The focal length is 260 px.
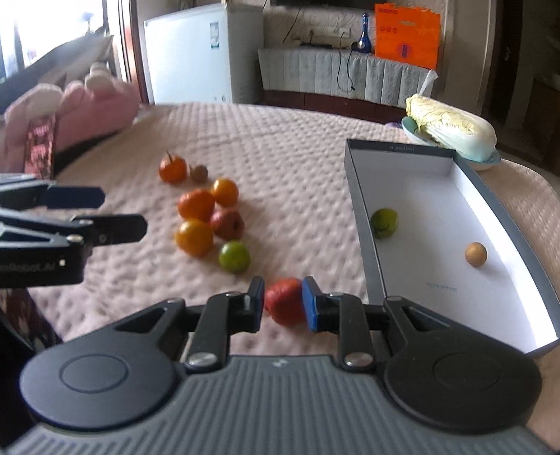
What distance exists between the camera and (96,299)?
17.0 cm

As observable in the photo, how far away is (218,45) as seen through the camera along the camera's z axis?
4.750 ft

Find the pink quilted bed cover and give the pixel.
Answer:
(277,139)

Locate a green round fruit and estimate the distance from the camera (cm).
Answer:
(384, 222), 23.5 cm

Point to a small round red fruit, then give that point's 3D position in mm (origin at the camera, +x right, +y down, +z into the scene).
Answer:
(285, 301), at (4, 49, 172)

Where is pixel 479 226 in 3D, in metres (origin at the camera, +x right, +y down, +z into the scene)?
(0.240, 0.002, 0.256)

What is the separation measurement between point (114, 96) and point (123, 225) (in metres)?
0.455

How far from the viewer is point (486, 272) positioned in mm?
206

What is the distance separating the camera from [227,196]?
283mm

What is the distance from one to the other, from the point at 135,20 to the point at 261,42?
1.143m

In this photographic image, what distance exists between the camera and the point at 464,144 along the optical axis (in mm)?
341

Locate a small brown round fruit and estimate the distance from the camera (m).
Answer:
(476, 253), 0.201 m

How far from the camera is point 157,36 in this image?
1502 mm

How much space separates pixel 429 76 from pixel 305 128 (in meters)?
1.339

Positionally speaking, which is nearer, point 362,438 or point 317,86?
point 362,438

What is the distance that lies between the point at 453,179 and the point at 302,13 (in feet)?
6.807

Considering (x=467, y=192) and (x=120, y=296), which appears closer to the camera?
(x=120, y=296)

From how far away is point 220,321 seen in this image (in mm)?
76

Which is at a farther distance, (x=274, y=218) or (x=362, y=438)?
(x=274, y=218)

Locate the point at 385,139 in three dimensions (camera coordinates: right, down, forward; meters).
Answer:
(0.188, -0.156, 0.431)

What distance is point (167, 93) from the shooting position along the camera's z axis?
1.843 m
